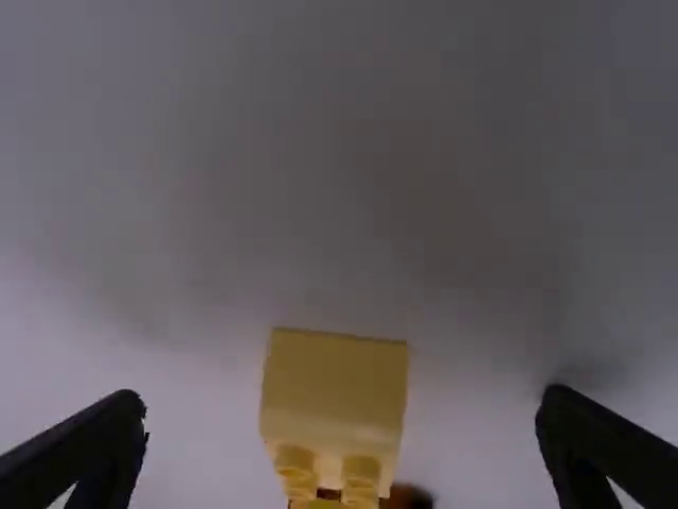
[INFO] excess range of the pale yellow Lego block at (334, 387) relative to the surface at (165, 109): 3.0 centimetres
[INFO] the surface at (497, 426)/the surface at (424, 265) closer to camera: the surface at (424, 265)
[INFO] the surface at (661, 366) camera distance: 8.6 centimetres
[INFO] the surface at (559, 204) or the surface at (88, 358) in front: the surface at (559, 204)
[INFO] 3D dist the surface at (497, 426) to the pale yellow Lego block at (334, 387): 5.4 centimetres
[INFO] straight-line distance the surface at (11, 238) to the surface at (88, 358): 5.0 centimetres
